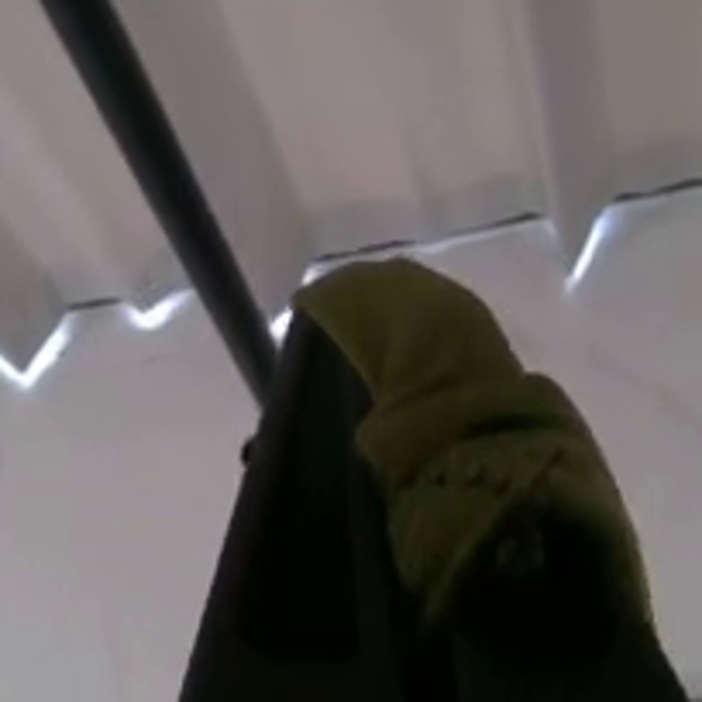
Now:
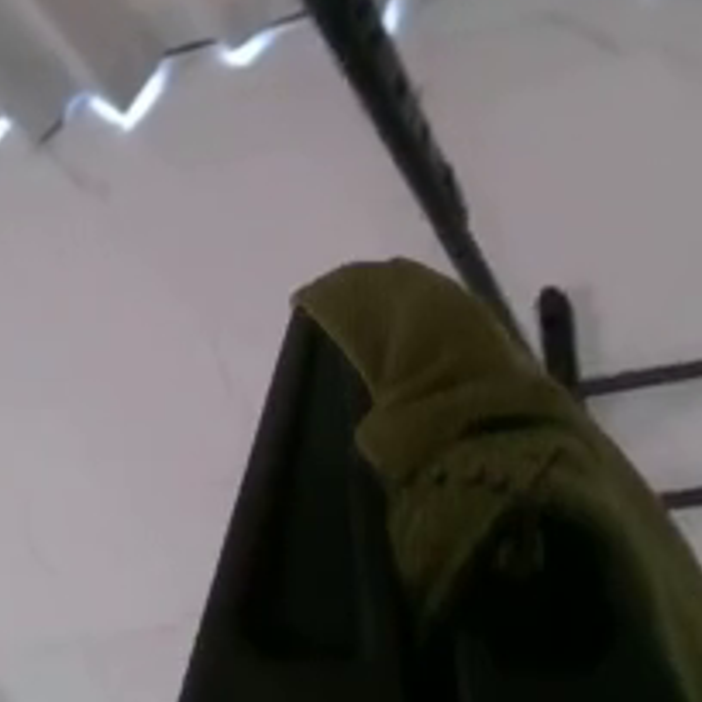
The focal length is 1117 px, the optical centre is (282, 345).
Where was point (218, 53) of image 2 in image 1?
[125, 313]
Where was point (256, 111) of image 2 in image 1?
[158, 381]
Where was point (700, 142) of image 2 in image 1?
[621, 459]
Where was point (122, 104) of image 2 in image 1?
[19, 361]
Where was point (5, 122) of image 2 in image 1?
out of view
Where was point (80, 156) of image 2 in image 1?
out of view
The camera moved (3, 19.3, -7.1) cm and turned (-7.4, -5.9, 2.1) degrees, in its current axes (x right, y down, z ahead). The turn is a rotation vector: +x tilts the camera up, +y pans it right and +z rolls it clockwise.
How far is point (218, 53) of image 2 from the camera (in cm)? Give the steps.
In image 1: (125, 313)
Lens distortion: small
Without the rotation = (125, 313) rotated by (7.4, 5.9, -2.1) degrees = (236, 172)
Disparity in y = 172 - 53 = 119 px
Pixels from centre = 172 - 345 = -173 px
Depth = (focal length * move down - pixels from centre * move ahead) / disparity = (1117 * 19.3 - (-173) * (-7.1)) / 119 = (21558.1 - 1228.3) / 119 = 20329.8 / 119 = 170.8 cm
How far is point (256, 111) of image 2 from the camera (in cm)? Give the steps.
In image 1: (158, 381)
Lens distortion: small
Without the rotation = (158, 381) rotated by (7.4, 5.9, -2.1) degrees = (272, 239)
Disparity in y = 239 - 111 = 128 px
Pixels from centre = 239 - 345 = -106 px
Depth = (focal length * move down - pixels from centre * move ahead) / disparity = (1117 * 19.3 - (-106) * (-7.1)) / 128 = (21558.1 - 752.6) / 128 = 20805.5 / 128 = 162.5 cm
